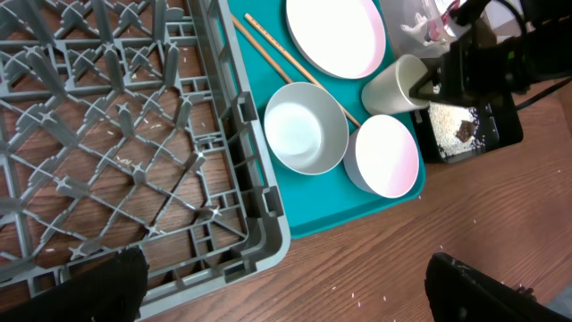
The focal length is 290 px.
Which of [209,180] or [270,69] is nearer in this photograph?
[209,180]

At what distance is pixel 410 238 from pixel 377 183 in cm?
12.7

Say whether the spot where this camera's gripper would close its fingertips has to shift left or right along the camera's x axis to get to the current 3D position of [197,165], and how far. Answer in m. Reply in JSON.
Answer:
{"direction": "left", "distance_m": 0.084}

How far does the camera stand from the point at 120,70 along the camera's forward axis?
293 millimetres

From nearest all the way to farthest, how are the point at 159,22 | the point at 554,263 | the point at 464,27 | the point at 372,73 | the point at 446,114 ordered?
the point at 159,22, the point at 464,27, the point at 372,73, the point at 446,114, the point at 554,263

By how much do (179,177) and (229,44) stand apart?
0.16 meters

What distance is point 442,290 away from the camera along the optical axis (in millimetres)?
86

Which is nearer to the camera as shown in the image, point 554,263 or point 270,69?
point 270,69

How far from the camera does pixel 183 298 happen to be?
0.23 m

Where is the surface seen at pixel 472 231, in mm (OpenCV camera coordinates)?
(359, 134, 556)

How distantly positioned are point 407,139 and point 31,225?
1.546 ft

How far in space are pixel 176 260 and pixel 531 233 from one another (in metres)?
0.75

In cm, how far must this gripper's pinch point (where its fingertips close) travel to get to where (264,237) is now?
21.5

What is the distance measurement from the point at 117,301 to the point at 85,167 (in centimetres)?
27.6

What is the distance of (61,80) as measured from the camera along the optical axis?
29.9 centimetres

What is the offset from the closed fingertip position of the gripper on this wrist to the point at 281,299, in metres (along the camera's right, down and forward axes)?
(-0.005, 0.141, 0.275)

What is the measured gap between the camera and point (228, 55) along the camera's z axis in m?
0.30

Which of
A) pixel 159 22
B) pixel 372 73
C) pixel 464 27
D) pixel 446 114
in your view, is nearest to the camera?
pixel 159 22

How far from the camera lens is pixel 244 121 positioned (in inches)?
12.06

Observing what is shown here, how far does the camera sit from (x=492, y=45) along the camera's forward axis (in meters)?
0.36

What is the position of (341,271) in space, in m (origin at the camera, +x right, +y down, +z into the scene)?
(0.079, 0.156, 0.414)

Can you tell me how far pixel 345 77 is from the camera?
0.45 metres

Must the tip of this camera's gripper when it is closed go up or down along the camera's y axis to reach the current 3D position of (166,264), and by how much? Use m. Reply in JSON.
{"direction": "down", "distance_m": 0.079}

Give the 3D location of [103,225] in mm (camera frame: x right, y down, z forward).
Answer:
(-191, 66, 299)

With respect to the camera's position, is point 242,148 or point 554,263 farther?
point 554,263

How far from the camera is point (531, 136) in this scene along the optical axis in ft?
2.35

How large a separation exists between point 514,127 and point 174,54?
27.33 inches
